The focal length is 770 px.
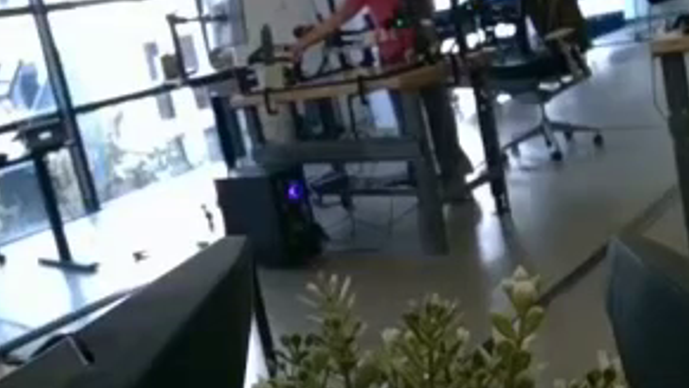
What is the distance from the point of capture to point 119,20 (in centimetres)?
447.3

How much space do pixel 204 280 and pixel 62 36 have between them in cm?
459.6

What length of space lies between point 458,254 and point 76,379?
10.601 ft

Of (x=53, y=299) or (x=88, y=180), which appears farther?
(x=88, y=180)

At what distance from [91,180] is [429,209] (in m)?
2.036

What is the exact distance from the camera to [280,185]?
3.518m

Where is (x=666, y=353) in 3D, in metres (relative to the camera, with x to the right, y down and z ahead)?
(0.037, 0.018, 0.088)

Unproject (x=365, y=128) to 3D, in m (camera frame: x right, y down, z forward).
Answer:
(0.100, -0.299, 3.517)

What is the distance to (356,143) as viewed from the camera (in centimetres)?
345.5

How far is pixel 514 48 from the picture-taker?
390.6 cm

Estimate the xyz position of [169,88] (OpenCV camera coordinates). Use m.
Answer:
(-1.023, -0.623, 4.561)

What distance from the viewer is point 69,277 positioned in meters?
3.355

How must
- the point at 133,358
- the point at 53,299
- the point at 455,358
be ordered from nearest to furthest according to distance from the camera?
the point at 133,358, the point at 455,358, the point at 53,299

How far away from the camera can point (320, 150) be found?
349.2cm

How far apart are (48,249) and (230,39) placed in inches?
60.09

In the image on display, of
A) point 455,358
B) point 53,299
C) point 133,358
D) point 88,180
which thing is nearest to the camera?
point 133,358

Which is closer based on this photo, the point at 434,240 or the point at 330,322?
the point at 330,322

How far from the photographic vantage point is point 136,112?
4465mm

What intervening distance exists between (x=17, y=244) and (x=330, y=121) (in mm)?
1797

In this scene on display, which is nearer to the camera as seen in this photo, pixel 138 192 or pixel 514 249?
pixel 514 249

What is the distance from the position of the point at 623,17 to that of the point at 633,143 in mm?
731

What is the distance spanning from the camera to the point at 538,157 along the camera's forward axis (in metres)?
4.458

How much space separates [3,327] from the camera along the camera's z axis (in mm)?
2951
